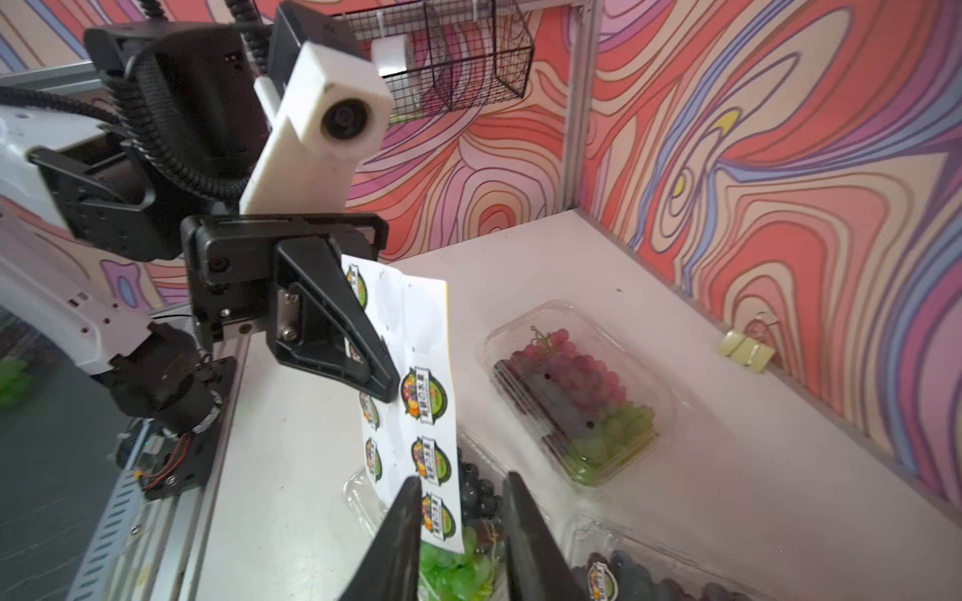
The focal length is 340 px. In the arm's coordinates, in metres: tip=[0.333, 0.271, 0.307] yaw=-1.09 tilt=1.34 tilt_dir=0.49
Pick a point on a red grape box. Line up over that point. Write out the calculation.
Red grape box: at (571, 400)
Spot straight below the gripper: below the picture
Gap right in the picture ≈ 0.106 m
Gap up in the picture ≈ 0.185 m
Picture right, in the arm's axes = (cos(yaw), sin(yaw)) = (cos(-1.09), sin(-1.09)) = (0.462, -0.887)
Picture up, in the arm's axes = (-sin(yaw), cos(yaw)) = (0.887, 0.462)
Move = gap right × picture right + gap up × picture up = 0.106 × (0.462, -0.887) + 0.185 × (0.887, 0.462) = (0.213, -0.009) m
Target = tip + move = (0.333, 0.271) + (0.213, -0.009) = (0.546, 0.262) m
Distance to move = √(0.213² + (-0.009)²) = 0.213 m
Lined up before the move (within 0.02 m)? 0.213 ≥ 0.02, so no
